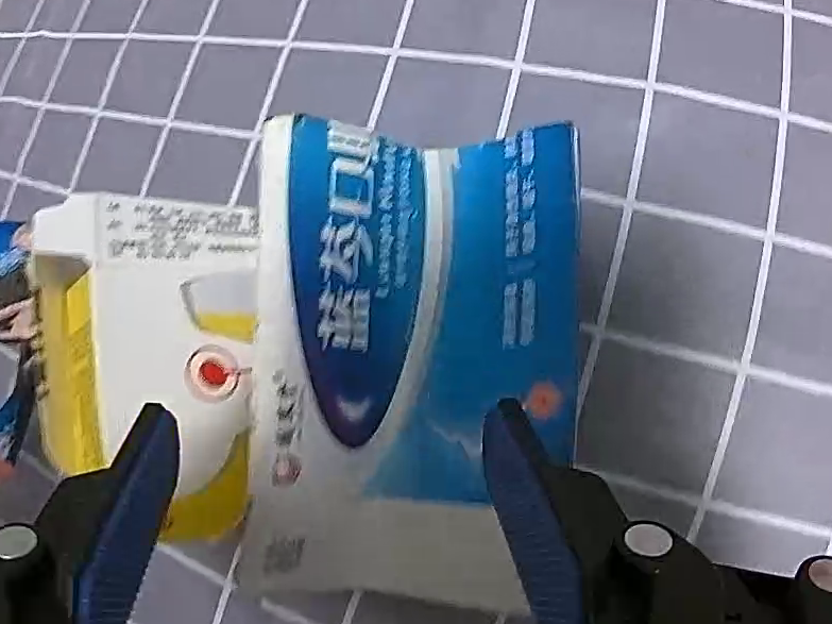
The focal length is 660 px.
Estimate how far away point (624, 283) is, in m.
0.152
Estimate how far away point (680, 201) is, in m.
0.150
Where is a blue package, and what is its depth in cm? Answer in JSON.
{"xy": [412, 276], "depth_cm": 16.4}
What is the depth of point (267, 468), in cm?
13.9
